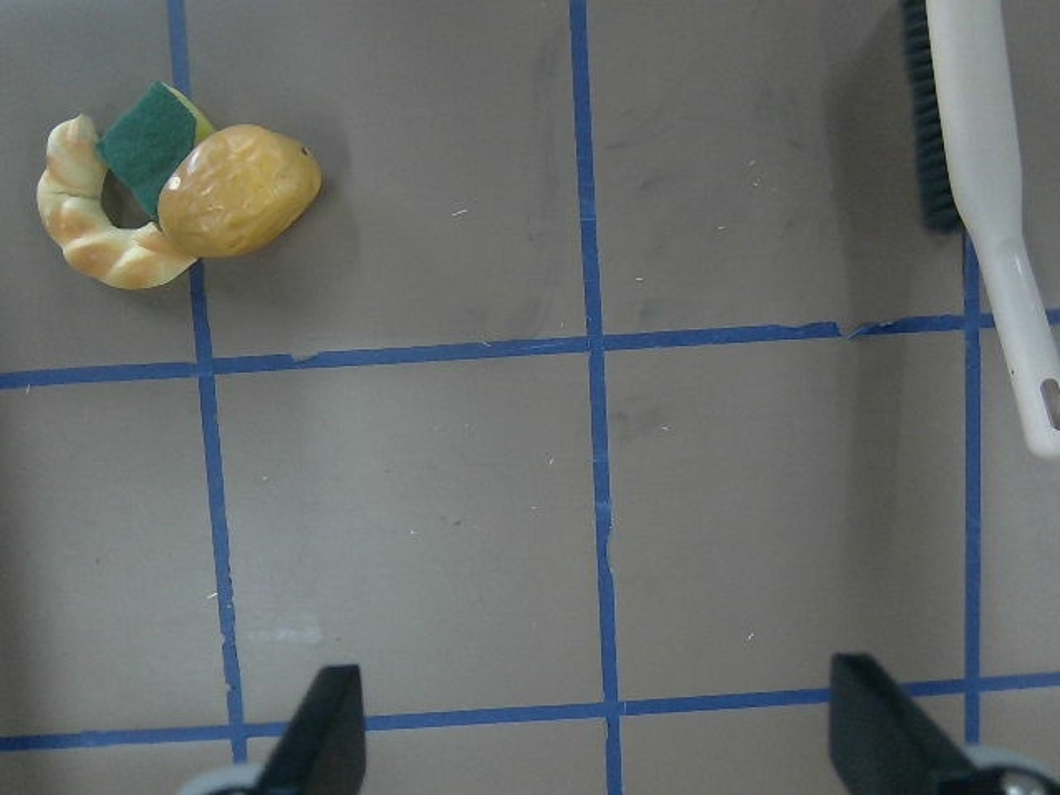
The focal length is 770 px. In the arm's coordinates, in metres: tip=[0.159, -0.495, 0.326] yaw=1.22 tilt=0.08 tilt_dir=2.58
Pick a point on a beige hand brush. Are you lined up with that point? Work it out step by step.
Beige hand brush: pixel (992, 197)
Going straight down, the gripper lands at: (548, 480)
Gap right in the picture ~ 0.247 m
Gap up in the picture ~ 0.158 m
Picture right, in the arm's axes = (cos(yaw), sin(yaw)) = (cos(1.22), sin(1.22)) = (0.344, 0.939)
Picture up, in the arm's axes = (-sin(yaw), cos(yaw)) = (-0.939, 0.344)
Move = gap right * picture right + gap up * picture up = 0.247 * (0.344, 0.939) + 0.158 * (-0.939, 0.344) = (-0.063, 0.286) m
New position = tip + move = (0.159, -0.495) + (-0.063, 0.286) = (0.096, -0.209) m
Length of the move = sqrt((-0.063)**2 + 0.286**2) = 0.293 m
Lined up (within 0.02 m)? 0.293 >= 0.02, so no
